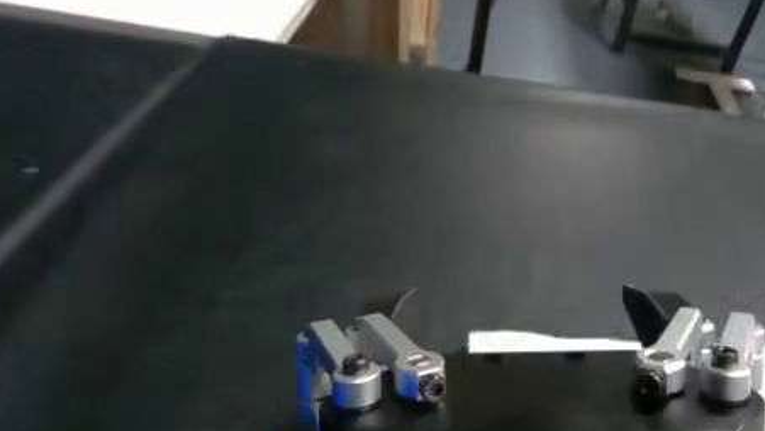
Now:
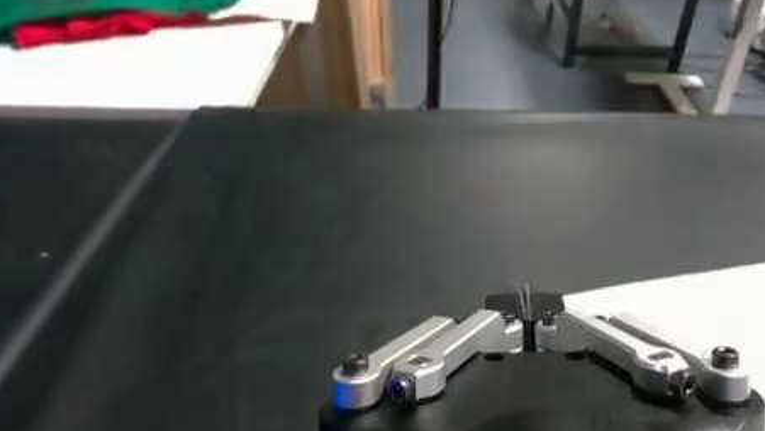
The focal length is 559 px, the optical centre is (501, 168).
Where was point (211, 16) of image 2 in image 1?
out of view
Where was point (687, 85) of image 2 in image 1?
[739, 89]
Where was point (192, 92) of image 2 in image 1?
[221, 20]
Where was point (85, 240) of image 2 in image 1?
[78, 160]
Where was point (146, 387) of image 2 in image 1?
[111, 335]
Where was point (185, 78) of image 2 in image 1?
[216, 4]
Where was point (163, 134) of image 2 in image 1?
[183, 59]
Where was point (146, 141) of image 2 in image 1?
[163, 64]
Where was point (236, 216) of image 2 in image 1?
[243, 158]
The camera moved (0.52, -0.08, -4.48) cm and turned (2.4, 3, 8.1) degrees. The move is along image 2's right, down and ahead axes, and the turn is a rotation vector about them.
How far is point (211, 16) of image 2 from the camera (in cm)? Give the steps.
Match in image 1: out of view, so can't triangulate
Estimated depth ≈ 62.3 cm
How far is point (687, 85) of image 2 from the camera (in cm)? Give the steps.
Match in image 1: (739, 89)
Lens distortion: small
Without the rotation = (739, 89) rotated by (-2.4, -3, -8.1) degrees = (693, 84)
Parallax in x = 693 − 687 = 6 px, too small to triangulate
Estimated depth ≈ 237.3 cm
